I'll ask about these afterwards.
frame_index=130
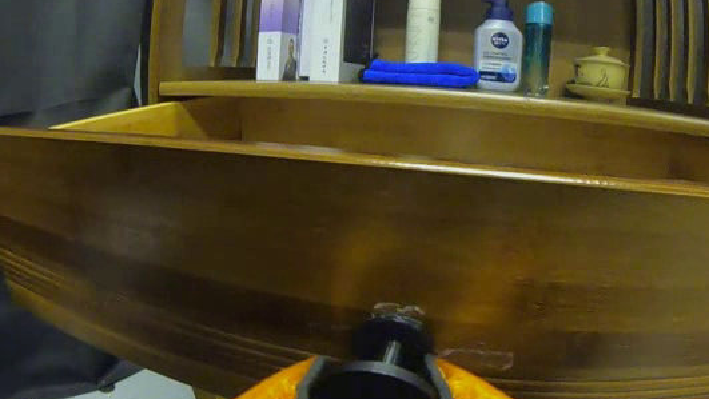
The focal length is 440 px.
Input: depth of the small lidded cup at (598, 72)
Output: ~18.6 inches
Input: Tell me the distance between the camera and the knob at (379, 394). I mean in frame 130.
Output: ~4.3 inches
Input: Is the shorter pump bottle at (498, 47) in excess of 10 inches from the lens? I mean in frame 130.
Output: yes
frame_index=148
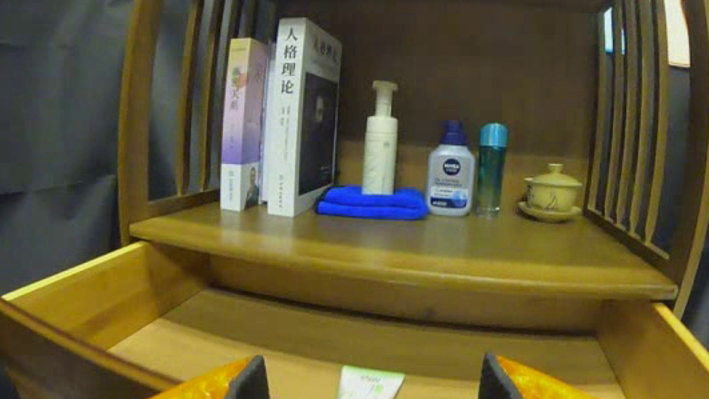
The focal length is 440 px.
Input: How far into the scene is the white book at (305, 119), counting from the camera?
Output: ~20.1 inches
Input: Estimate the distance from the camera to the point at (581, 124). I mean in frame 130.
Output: ~12.5 inches
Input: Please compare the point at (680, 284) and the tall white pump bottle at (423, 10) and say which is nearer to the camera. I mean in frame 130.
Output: the point at (680, 284)
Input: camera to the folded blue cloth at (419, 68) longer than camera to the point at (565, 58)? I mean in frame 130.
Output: no
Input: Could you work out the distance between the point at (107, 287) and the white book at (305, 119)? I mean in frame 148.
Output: ~12.1 inches
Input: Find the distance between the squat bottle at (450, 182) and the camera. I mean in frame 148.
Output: ~21.4 inches
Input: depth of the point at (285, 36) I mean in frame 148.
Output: ~18.8 inches
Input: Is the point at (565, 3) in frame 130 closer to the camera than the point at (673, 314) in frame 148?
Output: no
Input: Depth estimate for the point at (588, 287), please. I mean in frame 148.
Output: ~12.0 inches
